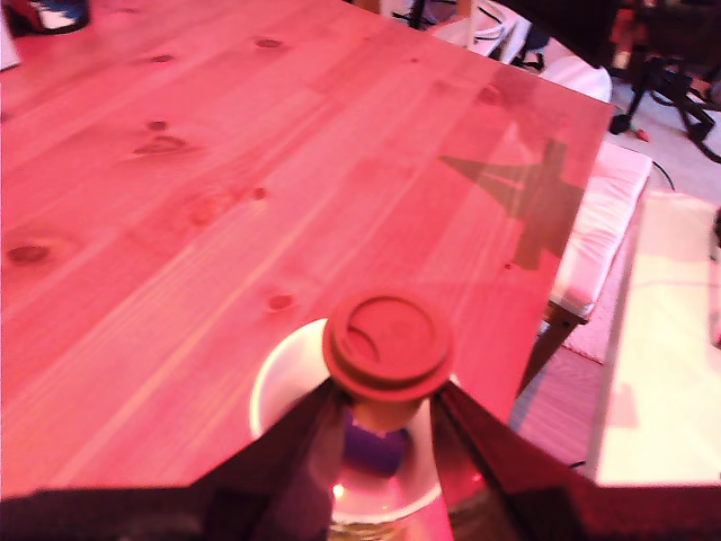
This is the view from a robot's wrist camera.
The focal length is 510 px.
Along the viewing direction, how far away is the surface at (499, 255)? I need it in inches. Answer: 14.7 in
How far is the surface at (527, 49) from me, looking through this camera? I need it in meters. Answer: 2.080 m
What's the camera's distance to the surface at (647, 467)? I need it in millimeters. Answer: 269 mm
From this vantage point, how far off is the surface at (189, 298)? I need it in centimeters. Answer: 30.7 cm
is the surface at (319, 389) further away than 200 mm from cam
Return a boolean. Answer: False
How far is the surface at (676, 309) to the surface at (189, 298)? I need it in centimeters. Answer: 31.9 cm
